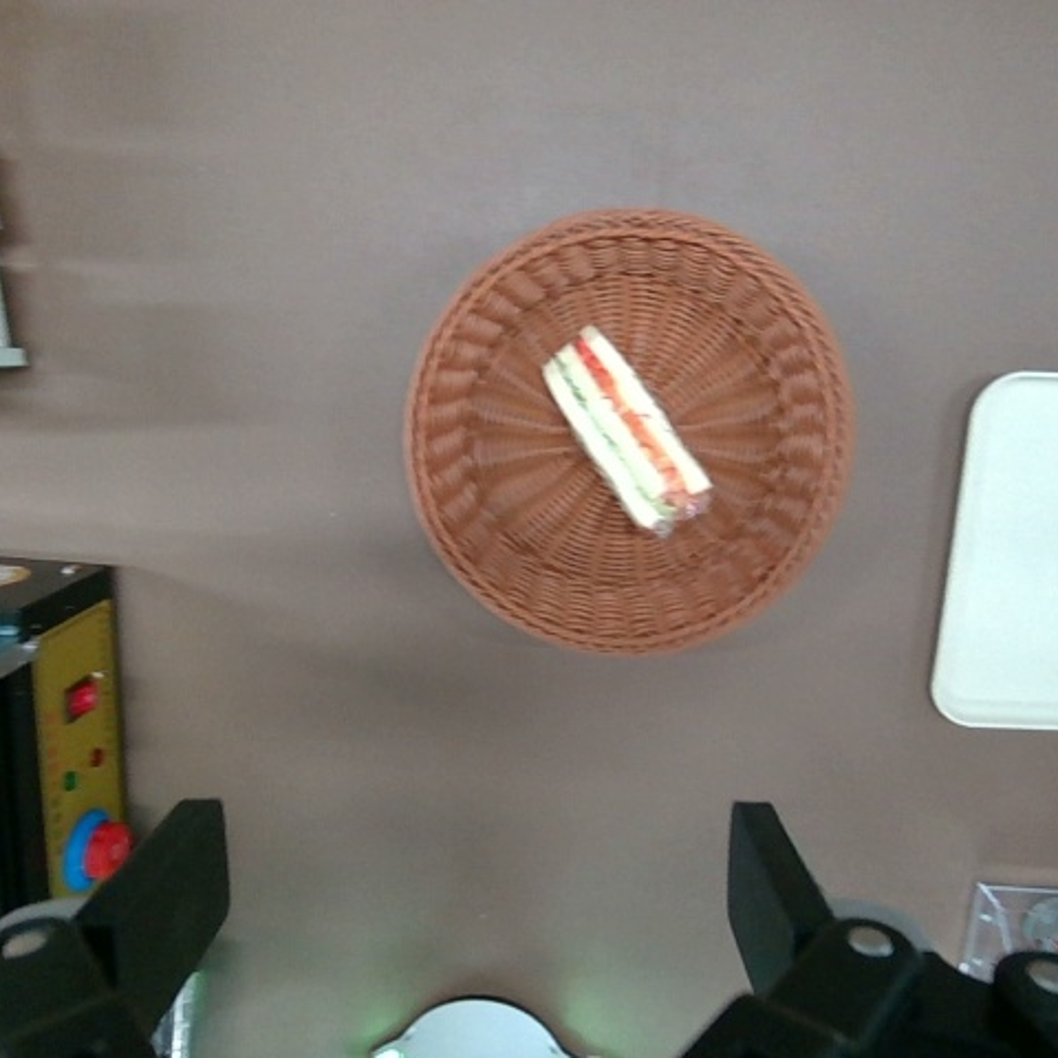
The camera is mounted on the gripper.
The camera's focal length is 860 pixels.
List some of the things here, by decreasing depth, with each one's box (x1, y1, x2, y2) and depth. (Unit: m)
1. brown wicker basket: [406, 209, 853, 655]; 0.589 m
2. wrapped sandwich: [542, 326, 712, 536]; 0.518 m

